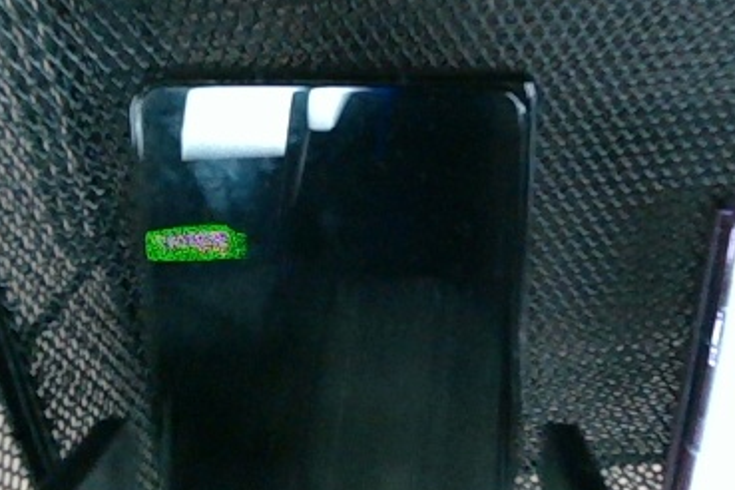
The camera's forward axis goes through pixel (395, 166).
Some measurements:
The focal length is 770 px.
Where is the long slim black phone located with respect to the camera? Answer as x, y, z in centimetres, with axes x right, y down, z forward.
(-1.2, 2.3, 14.6)
